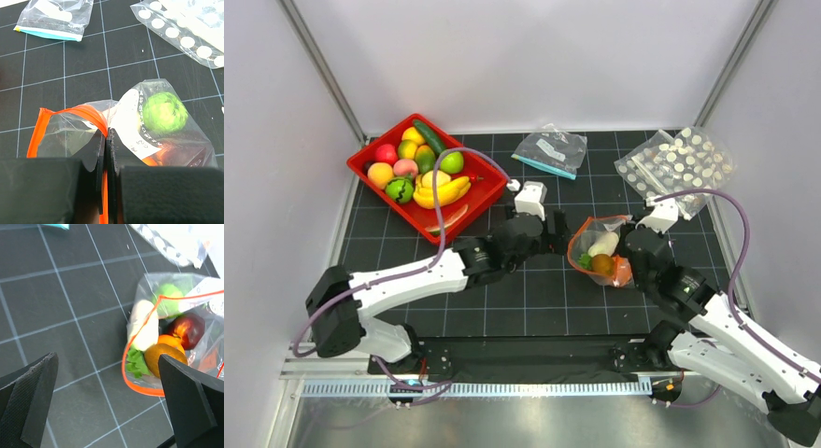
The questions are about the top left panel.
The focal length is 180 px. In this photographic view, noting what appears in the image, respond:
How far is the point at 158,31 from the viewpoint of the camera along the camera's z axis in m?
0.415

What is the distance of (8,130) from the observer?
1.317 feet

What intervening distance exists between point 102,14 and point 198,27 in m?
0.236

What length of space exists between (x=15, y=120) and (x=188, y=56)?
40.6 centimetres

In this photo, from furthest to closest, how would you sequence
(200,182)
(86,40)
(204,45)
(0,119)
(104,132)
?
(86,40)
(0,119)
(204,45)
(104,132)
(200,182)

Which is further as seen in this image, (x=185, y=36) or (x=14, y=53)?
(x=14, y=53)

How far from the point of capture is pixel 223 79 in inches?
14.11

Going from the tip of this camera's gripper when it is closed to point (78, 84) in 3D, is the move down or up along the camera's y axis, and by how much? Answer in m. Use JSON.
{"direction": "up", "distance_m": 0.080}

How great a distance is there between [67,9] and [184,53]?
1.051ft

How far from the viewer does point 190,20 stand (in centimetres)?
40.6

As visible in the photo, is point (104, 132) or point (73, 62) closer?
point (104, 132)

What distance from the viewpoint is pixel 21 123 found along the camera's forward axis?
0.402 m

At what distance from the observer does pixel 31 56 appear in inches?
18.27

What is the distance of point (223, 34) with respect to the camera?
37.9 cm

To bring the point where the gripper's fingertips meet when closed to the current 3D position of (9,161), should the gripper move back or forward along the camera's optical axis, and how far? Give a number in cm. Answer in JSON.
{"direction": "back", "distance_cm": 11.5}

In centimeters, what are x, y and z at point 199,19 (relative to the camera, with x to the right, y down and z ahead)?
(19.5, -20.5, 40.3)

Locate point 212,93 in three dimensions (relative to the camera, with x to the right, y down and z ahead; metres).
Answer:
(0.194, -0.037, 0.353)

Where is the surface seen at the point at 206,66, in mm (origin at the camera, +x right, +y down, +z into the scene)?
(193, -92, 373)

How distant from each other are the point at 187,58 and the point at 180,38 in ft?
0.163

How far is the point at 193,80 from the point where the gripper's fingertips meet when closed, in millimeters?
288

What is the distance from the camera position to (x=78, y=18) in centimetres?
45.4

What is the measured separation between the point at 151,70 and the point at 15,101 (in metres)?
0.321

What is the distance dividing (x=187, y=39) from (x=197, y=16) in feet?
0.197

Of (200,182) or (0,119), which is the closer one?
(200,182)

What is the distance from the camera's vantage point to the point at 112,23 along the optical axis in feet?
1.492

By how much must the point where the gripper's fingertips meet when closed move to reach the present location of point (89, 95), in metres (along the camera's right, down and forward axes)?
(-0.044, -0.053, 0.248)

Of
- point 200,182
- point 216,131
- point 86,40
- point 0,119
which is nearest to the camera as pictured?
point 200,182
